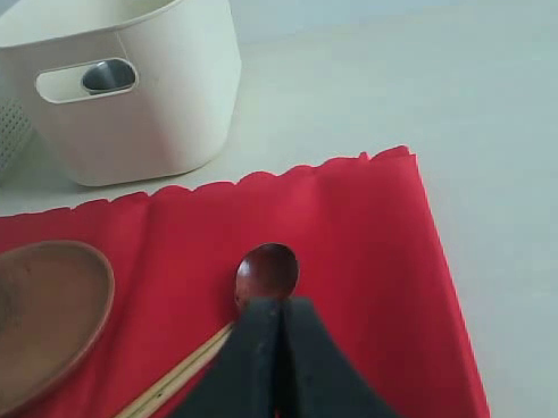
What is the distance between the camera and pixel (152, 91)?
A. 42.9 centimeters
B. 83.7 centimeters
C. 22.0 centimeters
D. 163.2 centimeters
Answer:
A
Compute the norm of the vector from pixel (130, 81) to pixel (89, 222).
A. 8.2 centimeters
B. 3.3 centimeters
C. 5.2 centimeters
D. 13.0 centimeters
Answer:
D
How far apart are pixel (475, 194) and pixel (408, 109) in real space, point to point?
A. 12.9 centimeters
B. 6.8 centimeters
C. 3.6 centimeters
D. 1.9 centimeters
Answer:
A
What's the length of the vector from pixel (152, 91) to pixel (482, 97)?
A. 7.6 centimeters
B. 27.7 centimeters
C. 52.9 centimeters
D. 14.5 centimeters
Answer:
B
What is the depth value of pixel (89, 222)?
A. 45.6 centimeters
B. 24.7 centimeters
Answer:
A
In terms of depth, which comes first from the camera: pixel (482, 97) or pixel (475, 194)?
A. pixel (482, 97)
B. pixel (475, 194)
Answer:
B
Camera distance of pixel (130, 81)?
A. 5.2 centimeters
B. 49.0 centimeters
C. 11.0 centimeters
D. 23.2 centimeters
Answer:
B
